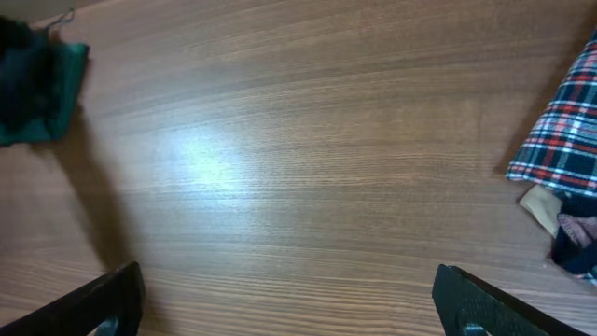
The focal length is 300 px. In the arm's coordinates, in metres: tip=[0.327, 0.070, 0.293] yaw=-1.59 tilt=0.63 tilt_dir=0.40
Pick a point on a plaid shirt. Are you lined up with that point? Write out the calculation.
Plaid shirt: pixel (564, 132)
Spot straight below the gripper: (364, 228)
Gap right in the picture ≈ 0.205 m
Gap up in the picture ≈ 0.104 m
Picture right, in the arm's axes = (cos(yaw), sin(yaw)) = (cos(-1.59), sin(-1.59)) = (-0.019, -1.000)
Picture up, in the arm's axes = (-sin(yaw), cos(yaw)) = (1.000, -0.019)
Move = gap right · picture right + gap up · picture up = 0.205 · (-0.019, -1.000) + 0.104 · (1.000, -0.019) = (0.100, -0.207) m
New position = tip + move = (0.327, 0.070) + (0.100, -0.207) = (0.427, -0.137) m
Length of the move = √(0.100² + (-0.207)²) = 0.230 m
Lined up (within 0.02 m)? 0.230 ≥ 0.02, so no
